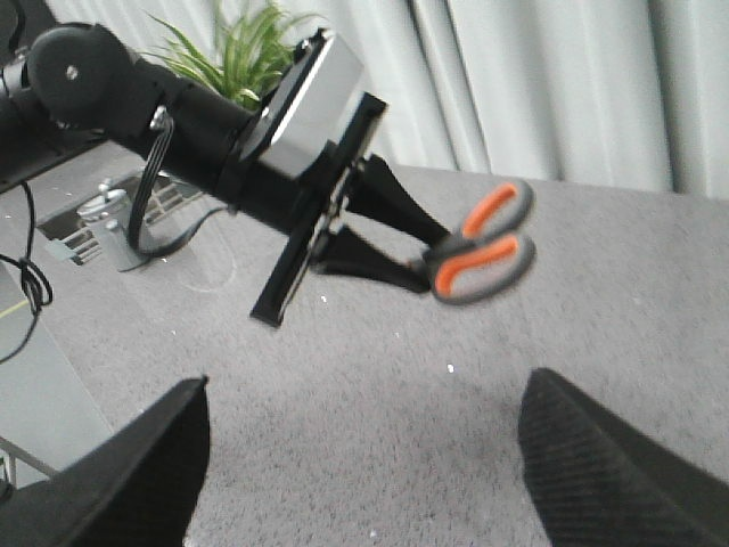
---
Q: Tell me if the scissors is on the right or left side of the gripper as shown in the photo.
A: right
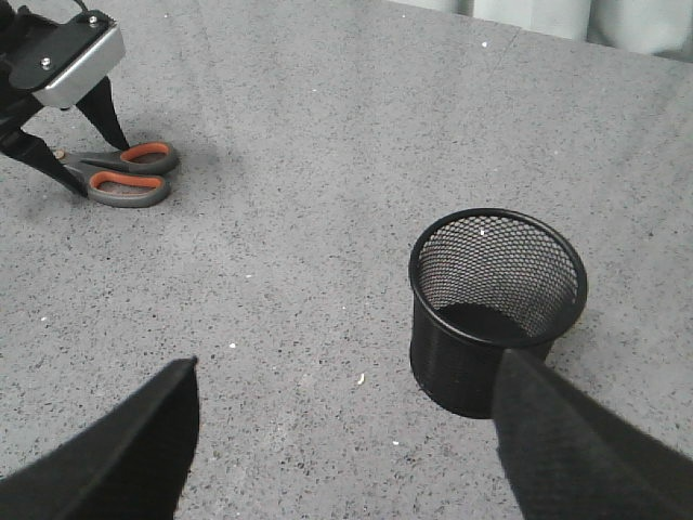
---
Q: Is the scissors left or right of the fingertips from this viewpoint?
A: left
